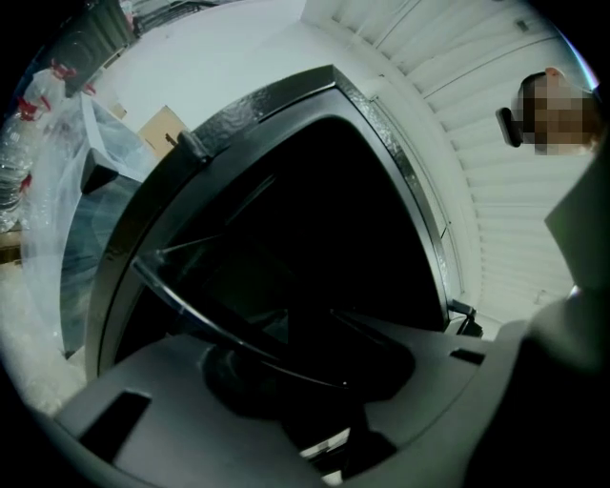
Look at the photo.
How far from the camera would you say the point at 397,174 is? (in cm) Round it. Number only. 9
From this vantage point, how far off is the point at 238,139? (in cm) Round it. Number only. 6
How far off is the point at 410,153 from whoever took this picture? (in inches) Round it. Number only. 46
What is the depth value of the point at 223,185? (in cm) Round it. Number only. 6
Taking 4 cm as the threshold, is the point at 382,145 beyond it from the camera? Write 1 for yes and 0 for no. 1
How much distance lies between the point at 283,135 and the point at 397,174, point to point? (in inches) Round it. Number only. 3
